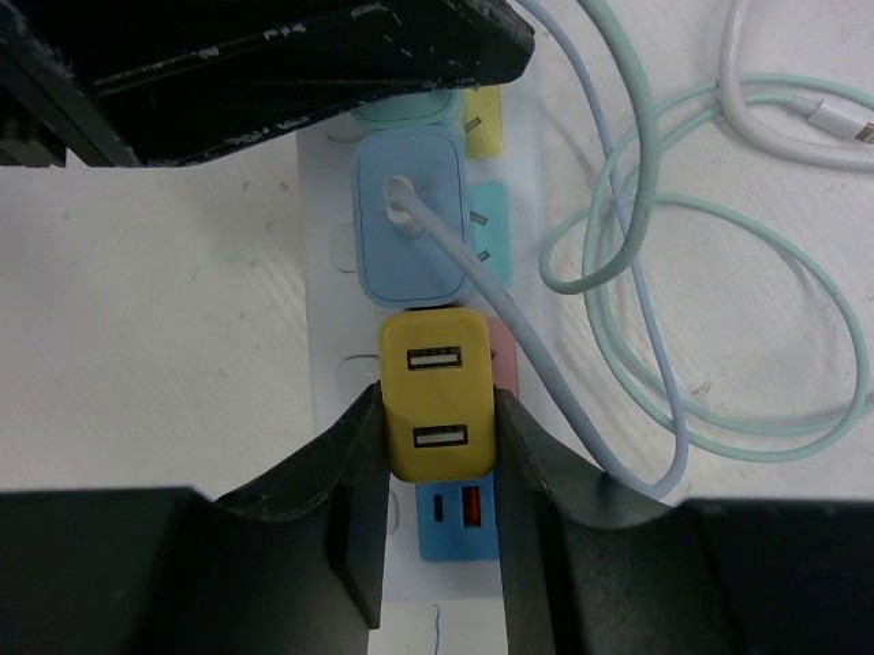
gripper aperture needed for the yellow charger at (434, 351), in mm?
25 millimeters.
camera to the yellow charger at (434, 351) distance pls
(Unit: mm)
123 millimeters.
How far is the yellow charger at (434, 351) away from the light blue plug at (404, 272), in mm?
21 millimeters.
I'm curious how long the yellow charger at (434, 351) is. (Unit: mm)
39 millimeters.
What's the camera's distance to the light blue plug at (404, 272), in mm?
128 millimeters.
